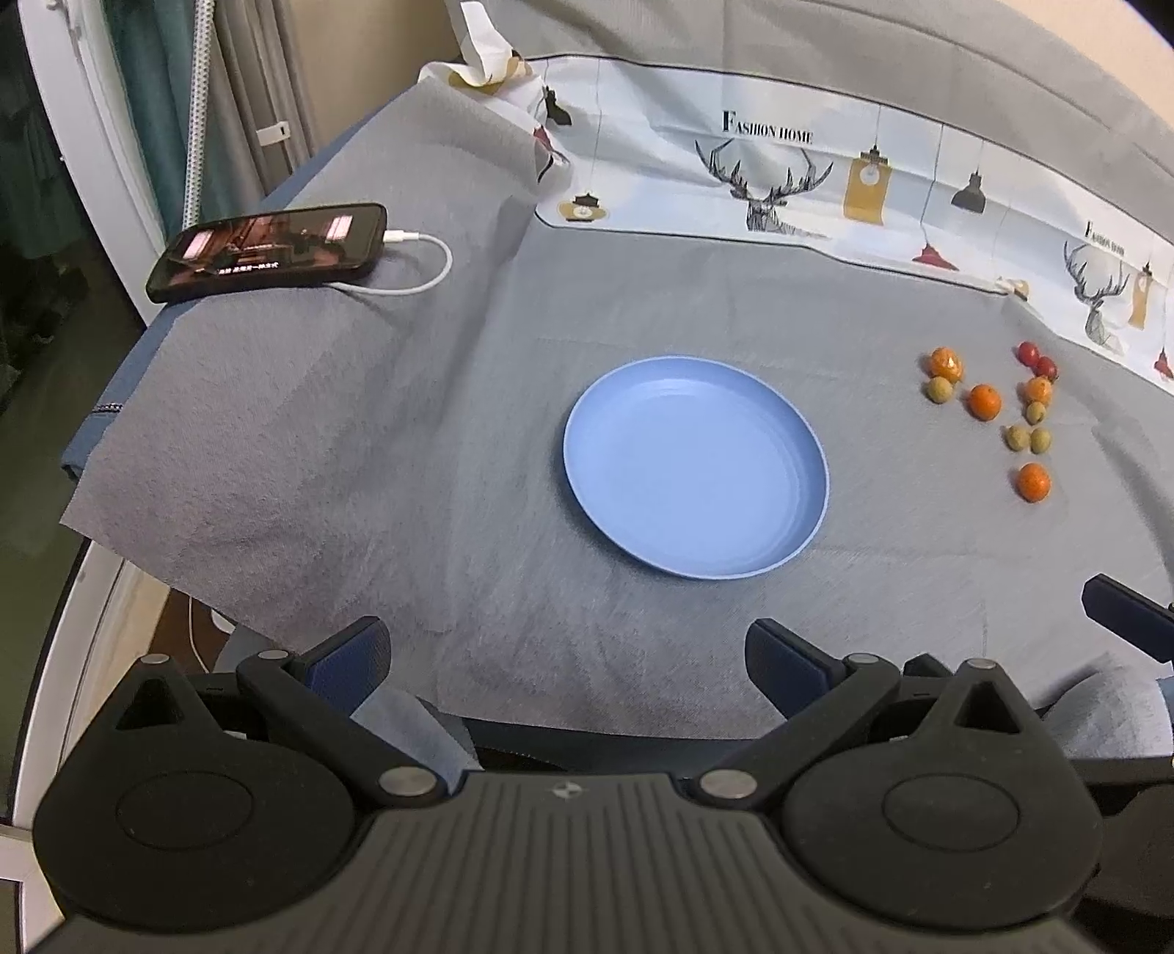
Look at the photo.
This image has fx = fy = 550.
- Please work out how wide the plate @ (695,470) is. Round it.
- Just about 0.20 m.
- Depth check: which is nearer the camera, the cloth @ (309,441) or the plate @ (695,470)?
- The cloth is nearer.
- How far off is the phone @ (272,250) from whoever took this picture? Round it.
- The phone @ (272,250) sits about 0.28 m away.
